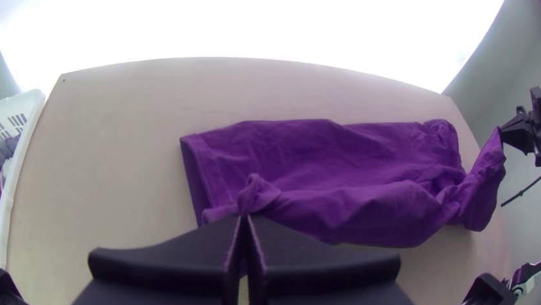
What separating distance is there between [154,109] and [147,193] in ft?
0.43

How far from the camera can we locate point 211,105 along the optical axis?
0.32 meters

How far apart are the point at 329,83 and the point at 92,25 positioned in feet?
2.05

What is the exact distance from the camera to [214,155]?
0.24 metres

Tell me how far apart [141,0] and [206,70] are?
318mm

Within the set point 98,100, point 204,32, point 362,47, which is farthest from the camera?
point 362,47

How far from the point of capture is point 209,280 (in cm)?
3.6

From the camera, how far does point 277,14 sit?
0.54 meters

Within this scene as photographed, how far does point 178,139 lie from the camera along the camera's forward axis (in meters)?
0.28

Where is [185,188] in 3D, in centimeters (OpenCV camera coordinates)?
(-9.8, 4.2, 24.5)

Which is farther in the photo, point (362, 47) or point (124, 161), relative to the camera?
point (362, 47)

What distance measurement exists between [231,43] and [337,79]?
319 mm

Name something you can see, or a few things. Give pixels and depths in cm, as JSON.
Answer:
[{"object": "shirt", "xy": [324, 168], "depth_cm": 29.2}]

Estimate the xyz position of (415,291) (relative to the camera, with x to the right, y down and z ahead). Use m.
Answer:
(0.229, 0.204, 0.239)

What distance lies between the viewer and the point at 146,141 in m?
0.26

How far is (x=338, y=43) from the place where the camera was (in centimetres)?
63.8

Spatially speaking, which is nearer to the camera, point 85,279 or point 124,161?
point 85,279

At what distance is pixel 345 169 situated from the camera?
0.987ft
